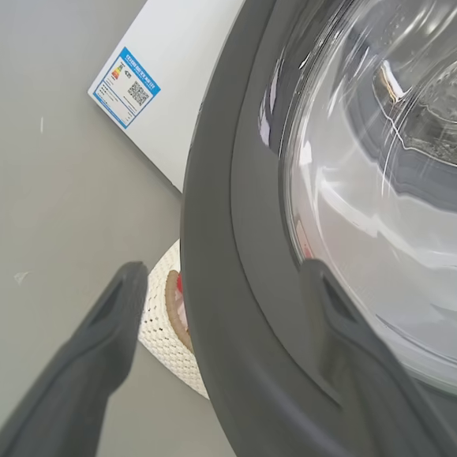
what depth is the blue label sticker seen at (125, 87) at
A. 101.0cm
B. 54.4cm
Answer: B
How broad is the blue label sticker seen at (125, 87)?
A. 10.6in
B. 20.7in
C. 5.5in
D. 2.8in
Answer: D
